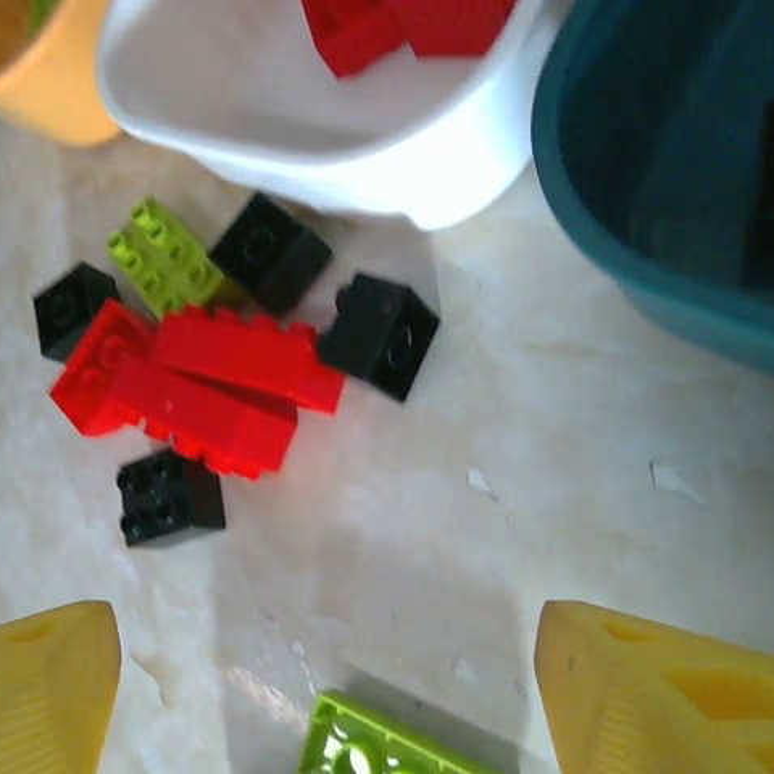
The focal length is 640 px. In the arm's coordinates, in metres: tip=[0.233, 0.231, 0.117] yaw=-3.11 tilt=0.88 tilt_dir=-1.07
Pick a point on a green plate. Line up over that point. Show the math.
Green plate: pixel (373, 750)
Spot straight below the gripper: (502, 614)
Gap right in the picture ≈ -0.038 m
Gap up in the picture ≈ -0.037 m
Picture right, in the arm's axes = (cos(yaw), sin(yaw)) = (cos(-3.11), sin(-3.11)) = (-1.000, -0.032)
Picture up, in the arm's axes = (-sin(yaw), cos(yaw)) = (0.032, -1.000)
Move = gap right × picture right + gap up × picture up = -0.038 × (-1.000, -0.032) + (-0.037) × (0.032, -1.000) = (0.037, 0.038) m
Goal = tip + move = (0.233, 0.231) + (0.037, 0.038) = (0.270, 0.269) m
Length of the move = √(0.037² + 0.038²) = 0.053 m
Lined up already (within 0.02 m)? 0.053 ≥ 0.02, so no
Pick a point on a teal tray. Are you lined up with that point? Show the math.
Teal tray: pixel (615, 194)
Spot straight below the gripper: (502, 614)
Gap right in the picture ≈ 0.047 m
Gap up in the picture ≈ 0.114 m
Picture right, in the arm's axes = (cos(yaw), sin(yaw)) = (cos(-3.11), sin(-3.11)) = (-1.000, -0.032)
Picture up, in the arm's axes = (-sin(yaw), cos(yaw)) = (0.032, -1.000)
Move = gap right × picture right + gap up × picture up = 0.047 × (-1.000, -0.032) + 0.114 × (0.032, -1.000) = (-0.043, -0.116) m
Goal = tip + move = (0.233, 0.231) + (-0.043, -0.116) = (0.190, 0.115) m
Length of the move = √((-0.043)² + (-0.116)²) = 0.124 m
Lined up (within 0.02 m)? 0.124 ≥ 0.02, so no
